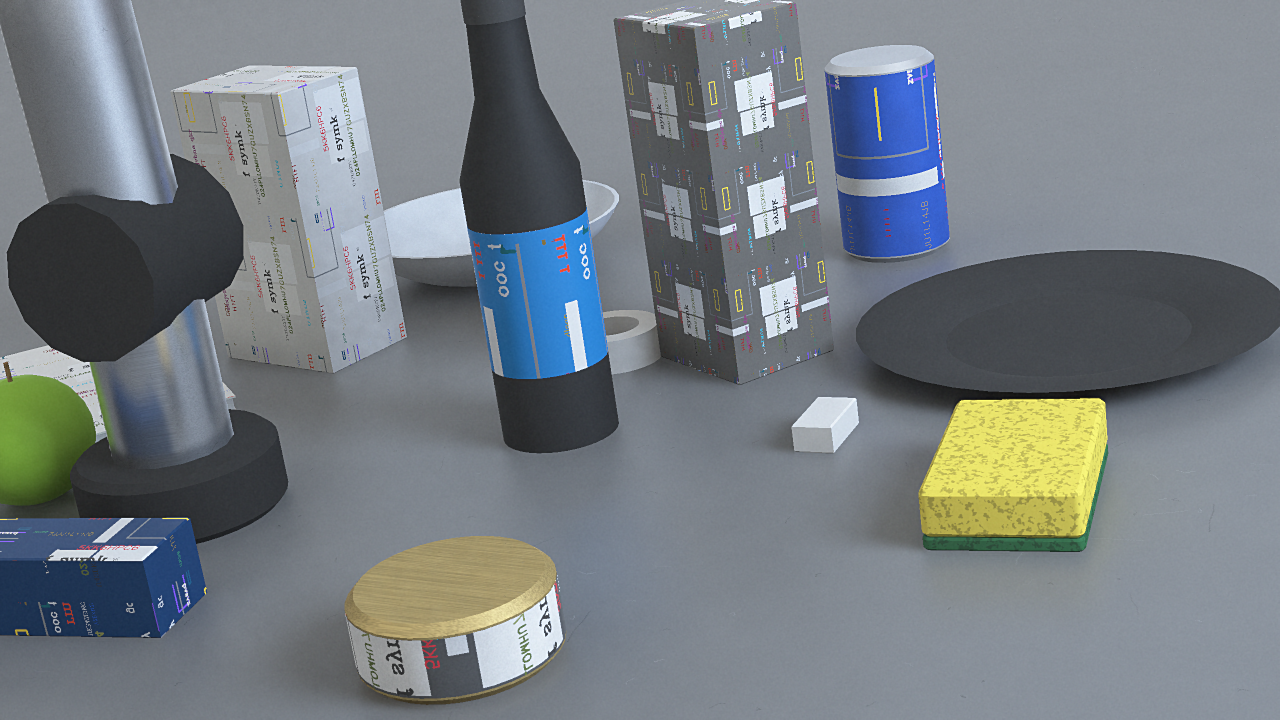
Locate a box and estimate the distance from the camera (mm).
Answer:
(297, 214), 1127 mm

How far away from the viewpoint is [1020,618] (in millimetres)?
765

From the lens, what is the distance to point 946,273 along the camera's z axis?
3.712ft

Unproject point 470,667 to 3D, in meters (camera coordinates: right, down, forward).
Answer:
(-0.064, 0.117, 0.754)

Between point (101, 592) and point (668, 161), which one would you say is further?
point (668, 161)

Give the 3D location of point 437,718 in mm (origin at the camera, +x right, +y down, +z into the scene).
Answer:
(-77, 136, 753)

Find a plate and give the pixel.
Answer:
[1070, 321]

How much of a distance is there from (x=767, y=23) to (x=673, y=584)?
32.1cm

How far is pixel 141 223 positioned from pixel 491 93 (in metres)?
0.175

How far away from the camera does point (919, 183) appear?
3.918ft

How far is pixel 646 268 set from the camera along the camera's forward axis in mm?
1271

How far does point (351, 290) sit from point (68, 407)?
0.678ft

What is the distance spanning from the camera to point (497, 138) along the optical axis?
3.112ft

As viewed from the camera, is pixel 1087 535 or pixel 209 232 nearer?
pixel 1087 535

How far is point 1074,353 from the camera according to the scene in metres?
1.013

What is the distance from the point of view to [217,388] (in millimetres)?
962

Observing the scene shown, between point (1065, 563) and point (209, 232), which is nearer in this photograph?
point (1065, 563)

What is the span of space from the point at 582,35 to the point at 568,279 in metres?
1.180

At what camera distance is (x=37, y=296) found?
3.008 ft
